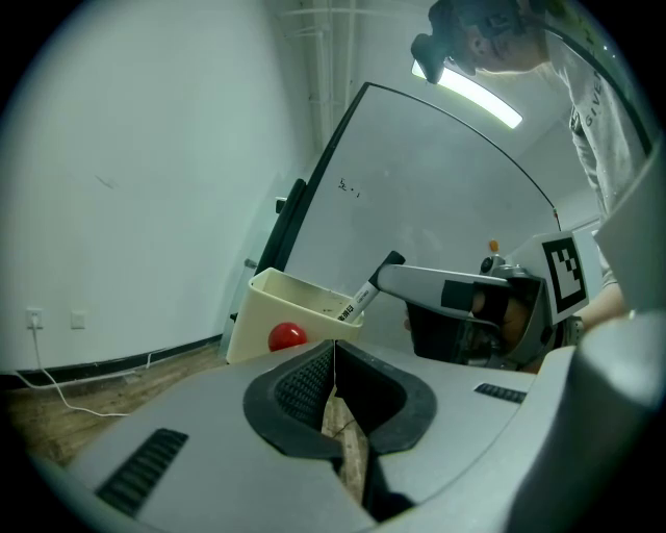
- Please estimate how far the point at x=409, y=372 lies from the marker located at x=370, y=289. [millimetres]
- 87 millimetres
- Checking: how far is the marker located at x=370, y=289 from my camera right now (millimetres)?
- 144 millimetres
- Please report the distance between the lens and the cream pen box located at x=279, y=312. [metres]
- 0.128 metres
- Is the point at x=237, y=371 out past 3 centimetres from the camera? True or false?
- true
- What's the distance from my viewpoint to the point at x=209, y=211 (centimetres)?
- 103.2 centimetres
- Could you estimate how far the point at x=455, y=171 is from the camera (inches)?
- 12.3 inches
